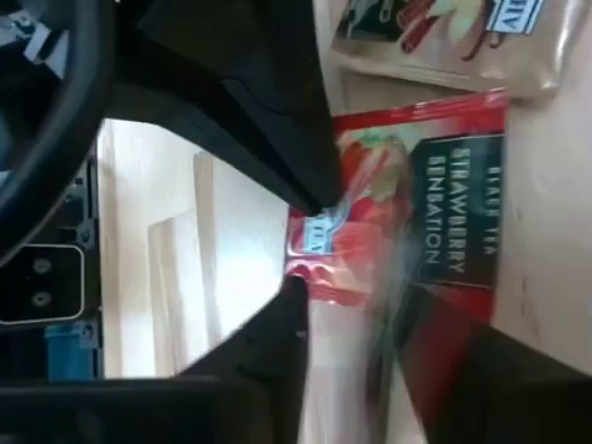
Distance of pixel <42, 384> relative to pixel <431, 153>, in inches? 3.9 in
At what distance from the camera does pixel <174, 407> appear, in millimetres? 36 mm
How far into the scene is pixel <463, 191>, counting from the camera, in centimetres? 10.2 cm
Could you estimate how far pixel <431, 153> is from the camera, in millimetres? 107 mm
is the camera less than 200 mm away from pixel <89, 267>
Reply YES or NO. NO
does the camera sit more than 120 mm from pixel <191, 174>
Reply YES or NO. YES
